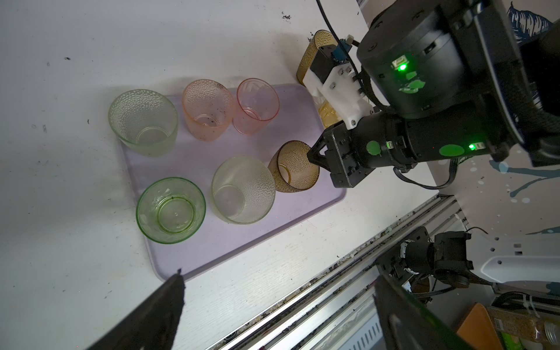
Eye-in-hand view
Prompt: left or right for the pale lavender tray at pixel (220, 239)
Response: left

Prompt: Would a 0.4 m advance of the TCP along its approach vector fall short of the pale lavender tray at pixel (220, 239)? (Y/N)
Response: N.

